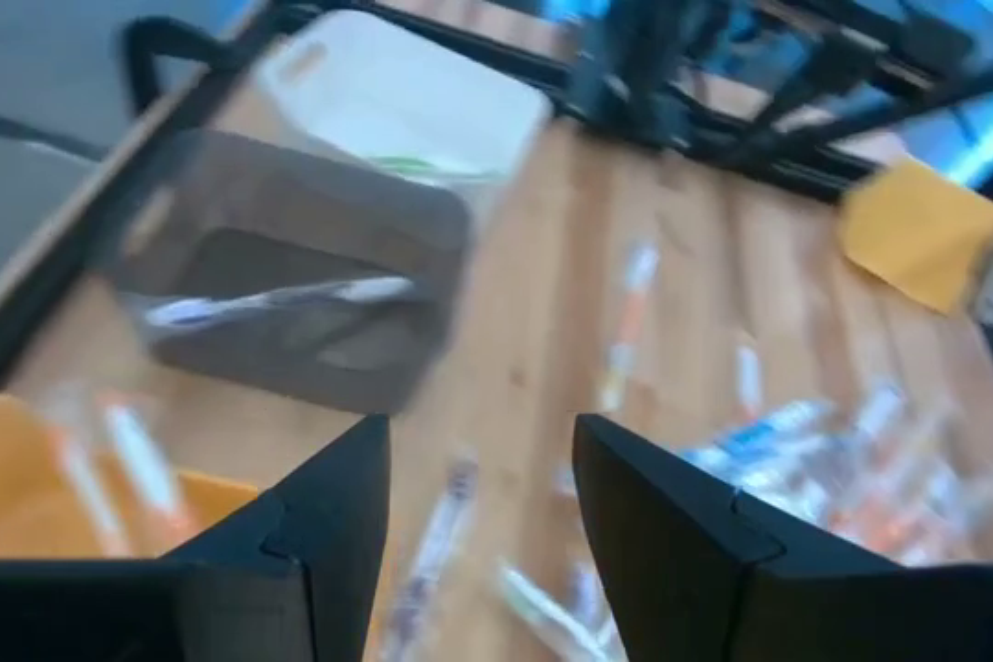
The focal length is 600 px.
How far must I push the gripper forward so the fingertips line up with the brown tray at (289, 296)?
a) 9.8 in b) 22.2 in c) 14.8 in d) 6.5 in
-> a
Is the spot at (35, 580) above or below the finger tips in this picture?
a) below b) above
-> a
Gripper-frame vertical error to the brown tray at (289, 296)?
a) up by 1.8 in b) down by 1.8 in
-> b
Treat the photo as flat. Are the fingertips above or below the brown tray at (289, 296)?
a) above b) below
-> b
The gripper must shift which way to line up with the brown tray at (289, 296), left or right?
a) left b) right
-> a
